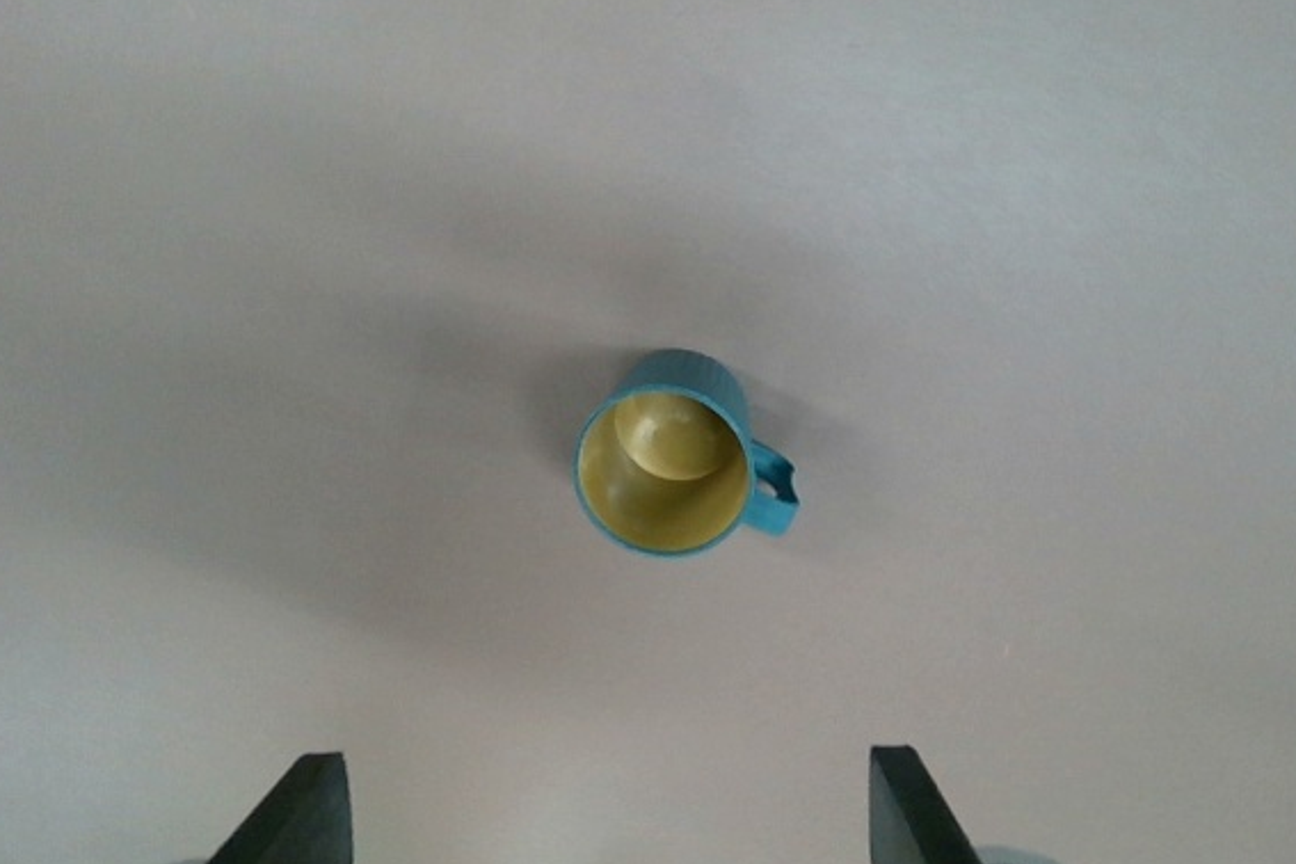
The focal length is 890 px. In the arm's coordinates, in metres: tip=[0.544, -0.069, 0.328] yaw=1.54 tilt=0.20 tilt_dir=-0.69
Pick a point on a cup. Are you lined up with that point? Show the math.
Cup: pixel (668, 453)
Going straight down, the gripper lands at: (717, 387)
Error right in the image ≈ -0.026 m
Error up in the image ≈ -0.035 m
Image right, in the arm's axes = (cos(yaw), sin(yaw)) = (cos(1.54), sin(1.54)) = (0.031, 1.000)
Image up, in the arm's axes = (-sin(yaw), cos(yaw)) = (-1.000, 0.031)
Move = error right · image right + error up · image up = -0.026 · (0.031, 1.000) + (-0.035) · (-1.000, 0.031) = (0.034, -0.027) m
Target = tip + move = (0.544, -0.069) + (0.034, -0.027) = (0.578, -0.096) m
Distance to move = √(0.034² + (-0.027)²) = 0.043 m
Lined up (within 0.02 m)? 0.043 ≥ 0.02, so no
